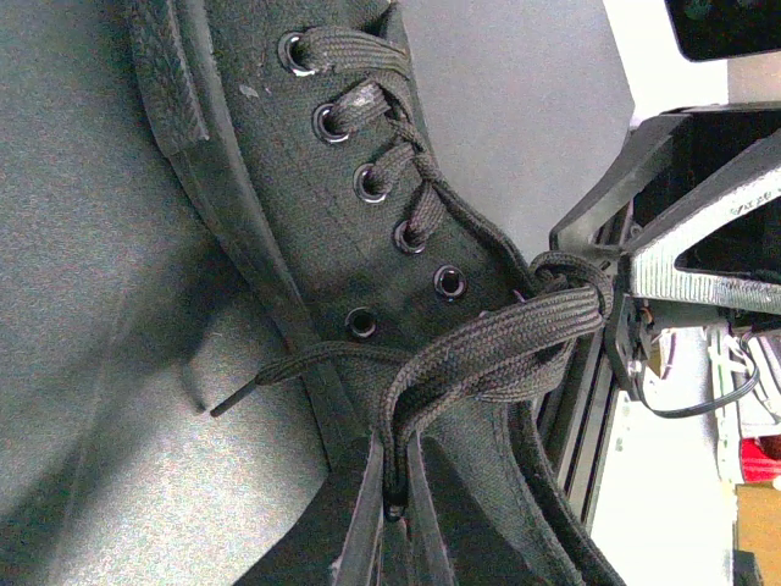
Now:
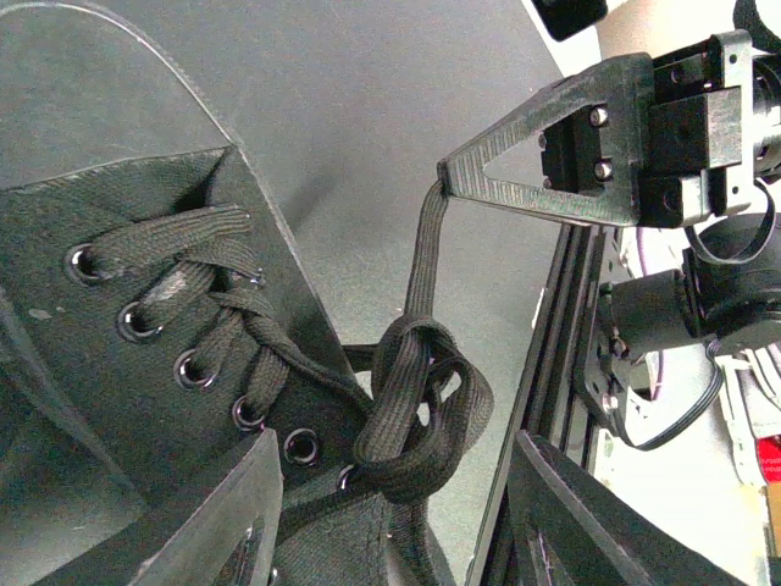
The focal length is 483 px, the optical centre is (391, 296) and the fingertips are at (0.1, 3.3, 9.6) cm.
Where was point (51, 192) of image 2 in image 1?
out of view
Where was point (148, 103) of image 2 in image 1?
out of view
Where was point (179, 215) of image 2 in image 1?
[370, 36]
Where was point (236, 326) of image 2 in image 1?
[407, 153]
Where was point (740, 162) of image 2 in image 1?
out of view
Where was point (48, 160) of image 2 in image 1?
out of view
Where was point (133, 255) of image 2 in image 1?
[337, 55]
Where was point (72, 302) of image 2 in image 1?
[278, 87]
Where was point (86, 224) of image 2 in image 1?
[302, 13]
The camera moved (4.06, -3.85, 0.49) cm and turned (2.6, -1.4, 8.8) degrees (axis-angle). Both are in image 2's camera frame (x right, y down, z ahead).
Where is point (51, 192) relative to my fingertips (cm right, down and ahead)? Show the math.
Same point in image 1: out of view, so can't triangulate
Estimated depth ≈ 10.3 cm
Right of the camera ≈ -7.4 cm
Down from the camera ≈ -2.3 cm
Offset = (right, down, depth) - fingertips = (-7.4, -2.3, 10.3) - (0.1, 3.3, 9.6) = (-7.5, -5.6, 0.7) cm
Between the fingers? no
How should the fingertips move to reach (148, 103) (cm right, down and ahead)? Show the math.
Same point in image 1: out of view, so can't triangulate
Estimated depth ≈ 12.2 cm
Right of the camera = (x - centre x) × depth / focal length = (148 - 391) × 12.2 / 483 = -6.1 cm
Down from the camera = (y - centre y) × depth / focal length = (103 - 296) × 12.2 / 483 = -4.9 cm
Offset = (right, down, depth) - fingertips = (-6.1, -4.9, 12.2) - (0.1, 3.3, 9.6) = (-6.2, -8.2, 2.6) cm
Between the fingers? no
